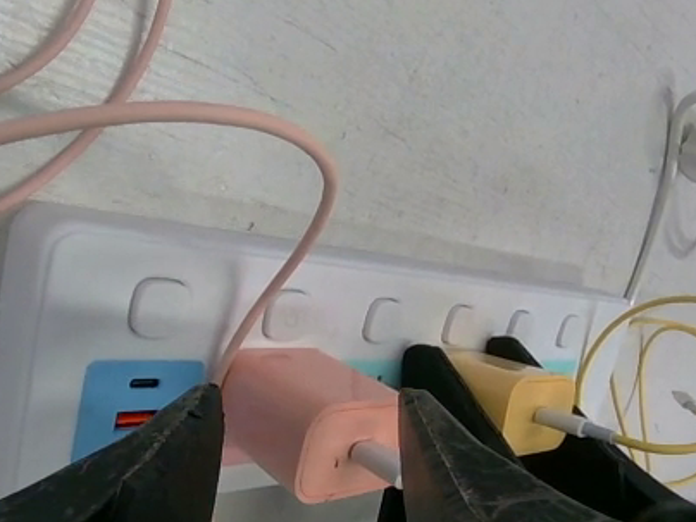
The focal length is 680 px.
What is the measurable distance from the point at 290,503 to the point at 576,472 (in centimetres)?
11.2

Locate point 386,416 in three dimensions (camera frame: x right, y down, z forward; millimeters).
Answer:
(10, 41, 177)

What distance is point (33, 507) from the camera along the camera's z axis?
0.254ft

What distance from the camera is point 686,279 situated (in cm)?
47.0

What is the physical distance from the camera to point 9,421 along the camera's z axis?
156 millimetres

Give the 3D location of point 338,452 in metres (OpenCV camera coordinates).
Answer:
(-0.002, 0.048, 0.168)

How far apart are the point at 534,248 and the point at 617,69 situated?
9.5cm

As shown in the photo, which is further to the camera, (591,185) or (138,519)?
(591,185)

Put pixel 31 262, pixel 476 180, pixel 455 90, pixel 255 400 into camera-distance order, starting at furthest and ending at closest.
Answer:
pixel 476 180
pixel 455 90
pixel 255 400
pixel 31 262

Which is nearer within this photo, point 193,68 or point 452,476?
point 452,476

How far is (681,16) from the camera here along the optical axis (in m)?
0.36

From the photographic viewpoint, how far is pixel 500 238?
1.027ft

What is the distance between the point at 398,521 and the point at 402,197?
12.0 centimetres

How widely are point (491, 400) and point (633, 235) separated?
21.9 centimetres

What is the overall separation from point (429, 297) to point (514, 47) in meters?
0.11

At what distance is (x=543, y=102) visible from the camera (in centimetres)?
30.6

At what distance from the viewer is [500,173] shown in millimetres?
300

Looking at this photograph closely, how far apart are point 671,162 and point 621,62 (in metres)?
0.09

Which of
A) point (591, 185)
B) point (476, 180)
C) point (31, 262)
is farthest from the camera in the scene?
point (591, 185)

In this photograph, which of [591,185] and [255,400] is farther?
[591,185]

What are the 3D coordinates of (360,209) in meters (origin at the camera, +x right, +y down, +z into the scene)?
(0.005, -0.018, 0.251)

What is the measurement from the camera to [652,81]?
363 millimetres

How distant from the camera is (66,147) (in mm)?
176
